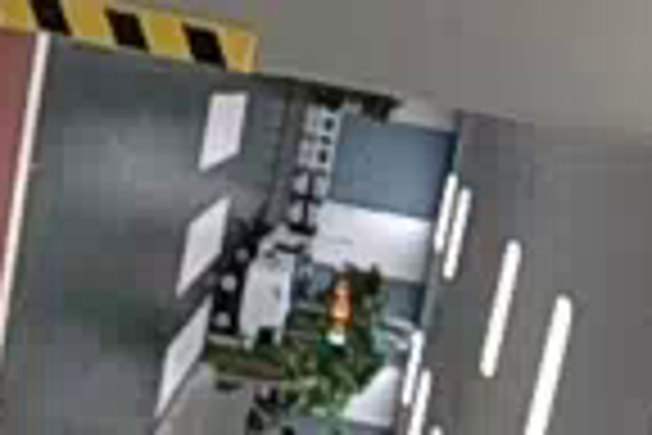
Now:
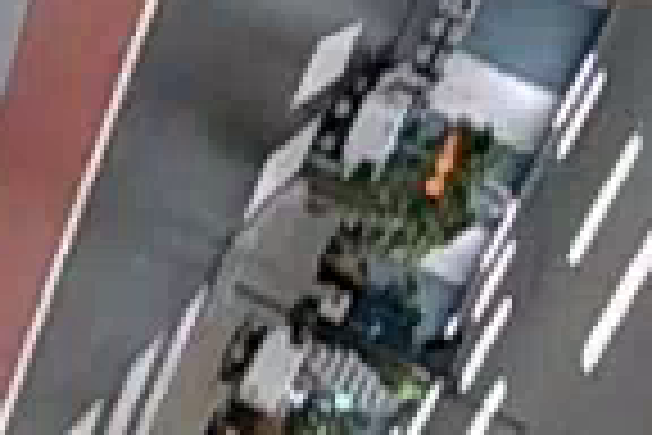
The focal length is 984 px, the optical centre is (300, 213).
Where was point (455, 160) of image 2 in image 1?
[350, 306]
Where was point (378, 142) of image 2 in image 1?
[271, 307]
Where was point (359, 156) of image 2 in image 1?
[257, 325]
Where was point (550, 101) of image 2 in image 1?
[425, 229]
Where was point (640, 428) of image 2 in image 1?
out of view
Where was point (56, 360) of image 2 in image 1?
out of view
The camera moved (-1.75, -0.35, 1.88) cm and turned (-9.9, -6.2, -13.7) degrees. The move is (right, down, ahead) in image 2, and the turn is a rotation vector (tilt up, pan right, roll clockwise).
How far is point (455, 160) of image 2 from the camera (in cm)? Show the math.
Match in image 1: (350, 306)
Lens distortion: small
Corrected for the turn = (350, 306) rotated by (9.9, 6.2, 13.7) degrees = (453, 159)
Disparity in x = 453 - 455 = -2 px, too small to triangulate
Depth ~ 1025.6 cm
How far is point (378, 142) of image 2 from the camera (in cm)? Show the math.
Match in image 1: (271, 307)
Lens distortion: small
Corrected for the turn = (271, 307) rotated by (9.9, 6.2, 13.7) degrees = (376, 141)
Disparity in x = 376 - 378 = -2 px, too small to triangulate
Depth ~ 939.1 cm
